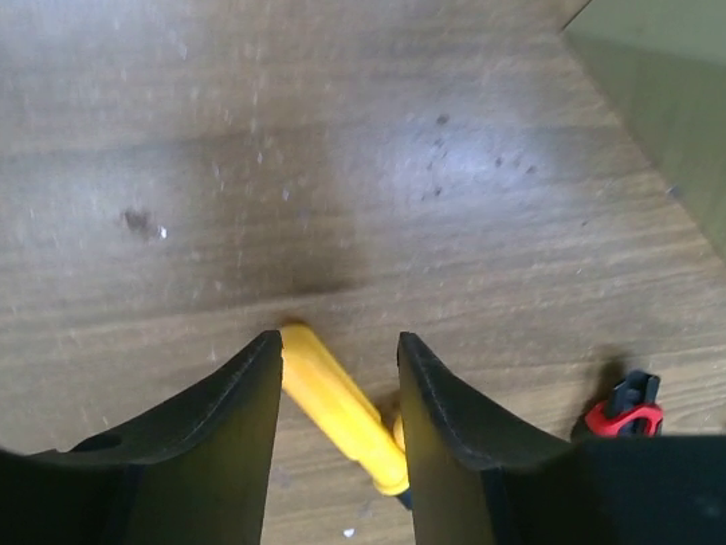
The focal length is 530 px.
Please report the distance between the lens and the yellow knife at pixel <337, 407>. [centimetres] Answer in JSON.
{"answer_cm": 17.0}

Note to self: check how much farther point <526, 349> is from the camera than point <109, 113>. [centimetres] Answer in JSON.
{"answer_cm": 6.7}

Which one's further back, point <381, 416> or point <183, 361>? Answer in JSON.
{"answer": "point <381, 416>"}

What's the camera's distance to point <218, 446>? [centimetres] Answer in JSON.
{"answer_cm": 8.1}

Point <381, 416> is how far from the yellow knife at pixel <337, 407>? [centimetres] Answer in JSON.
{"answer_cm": 3.2}

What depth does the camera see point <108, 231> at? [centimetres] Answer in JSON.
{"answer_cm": 14.4}

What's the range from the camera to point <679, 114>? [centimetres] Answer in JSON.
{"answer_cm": 16.0}

